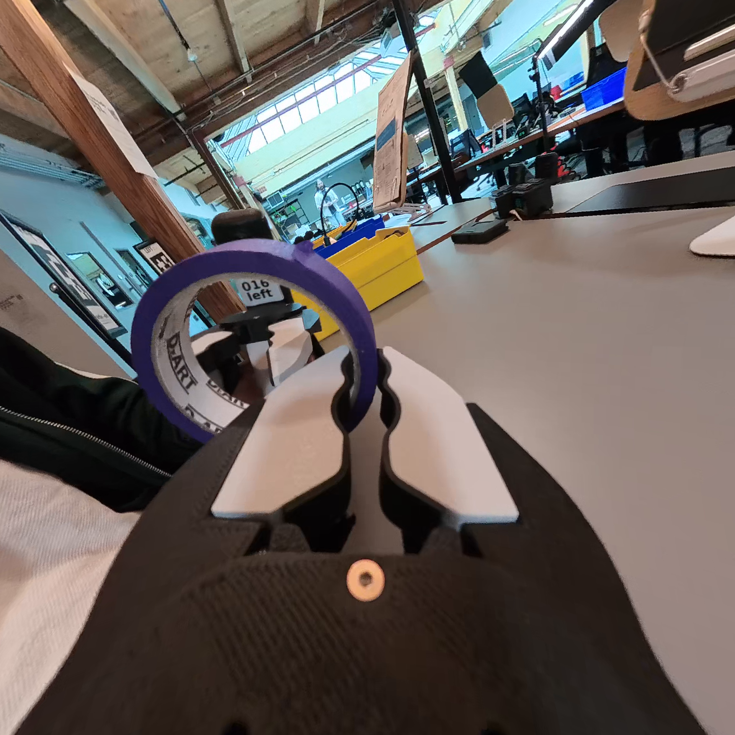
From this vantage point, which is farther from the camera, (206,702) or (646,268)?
(646,268)

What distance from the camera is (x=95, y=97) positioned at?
1476 millimetres

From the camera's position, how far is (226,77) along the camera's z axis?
468.4cm

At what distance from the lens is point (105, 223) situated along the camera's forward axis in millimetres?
4521

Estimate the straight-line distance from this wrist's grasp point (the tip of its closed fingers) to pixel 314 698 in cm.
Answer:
11.7

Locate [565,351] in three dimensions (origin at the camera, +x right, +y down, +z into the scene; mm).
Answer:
(168, -13, 262)

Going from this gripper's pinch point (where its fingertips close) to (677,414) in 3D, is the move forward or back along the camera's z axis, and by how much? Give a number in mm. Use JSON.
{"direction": "forward", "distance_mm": 33}

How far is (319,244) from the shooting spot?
1.402 meters

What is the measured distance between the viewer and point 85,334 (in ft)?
10.623

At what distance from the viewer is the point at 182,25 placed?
11.749 ft

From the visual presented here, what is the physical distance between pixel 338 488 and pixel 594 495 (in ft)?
0.534

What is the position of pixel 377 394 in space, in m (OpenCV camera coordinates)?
(0.011, 0.030, 0.343)

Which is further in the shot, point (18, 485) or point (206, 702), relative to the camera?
point (18, 485)

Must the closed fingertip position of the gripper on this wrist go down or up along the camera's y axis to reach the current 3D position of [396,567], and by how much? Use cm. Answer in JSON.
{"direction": "down", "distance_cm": 4.1}

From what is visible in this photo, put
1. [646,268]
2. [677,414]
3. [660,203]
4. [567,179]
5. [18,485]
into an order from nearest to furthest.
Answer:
[677,414] → [18,485] → [646,268] → [660,203] → [567,179]

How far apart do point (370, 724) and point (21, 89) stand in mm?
5690

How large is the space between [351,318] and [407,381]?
0.030 metres

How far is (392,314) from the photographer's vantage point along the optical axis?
526mm

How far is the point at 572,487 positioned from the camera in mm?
173

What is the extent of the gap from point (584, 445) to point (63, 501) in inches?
16.22

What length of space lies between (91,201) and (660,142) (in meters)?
6.293

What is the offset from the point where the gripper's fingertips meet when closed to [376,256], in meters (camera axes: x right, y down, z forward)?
(0.017, -0.188, 0.395)

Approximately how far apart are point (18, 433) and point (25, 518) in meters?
0.079

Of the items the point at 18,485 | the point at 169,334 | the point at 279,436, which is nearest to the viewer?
the point at 279,436

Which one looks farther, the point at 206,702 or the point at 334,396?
the point at 334,396

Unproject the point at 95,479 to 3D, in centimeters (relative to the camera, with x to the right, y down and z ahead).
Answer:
(-26.6, 10.9, 30.1)

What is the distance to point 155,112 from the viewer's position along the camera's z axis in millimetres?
4525
